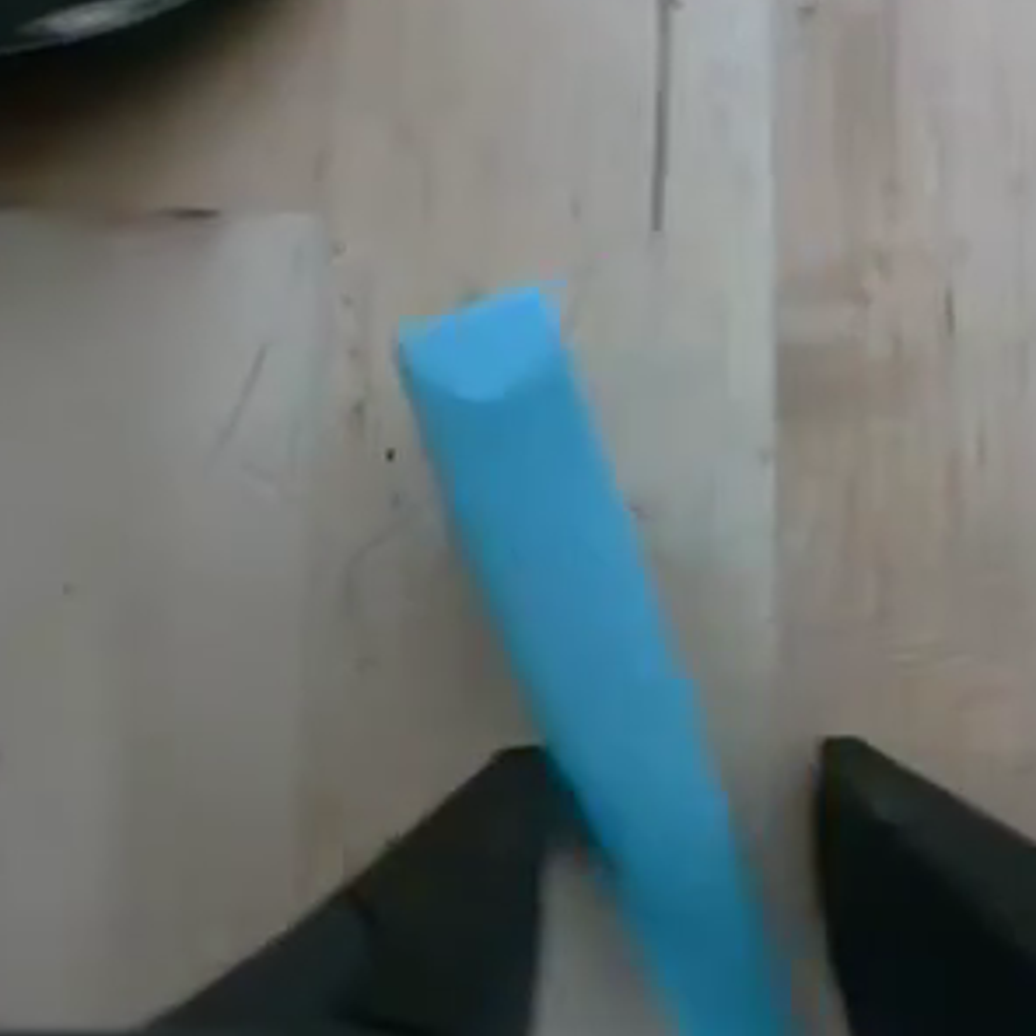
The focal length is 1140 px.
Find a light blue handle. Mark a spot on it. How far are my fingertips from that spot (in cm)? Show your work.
Where the fingertips would meet: at (682, 790), depth ≈ 11.0 cm
Light blue handle: at (540, 516), depth ≈ 8.4 cm
Ahead = object depth - fingertip depth = 8.4 - 11.0 = -2.6 cm
Right of the fingertips ≈ -1.3 cm
Down from the fingertips ≈ -2.5 cm
Straight-line distance = sqrt(ahead^2 + right^2 + down^2) = sqrt((-2.6)^2 + (-1.3)^2 + (-2.5)^2) = 3.8 cm
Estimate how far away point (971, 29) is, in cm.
9.1
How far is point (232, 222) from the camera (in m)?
0.090
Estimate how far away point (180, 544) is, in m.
0.090
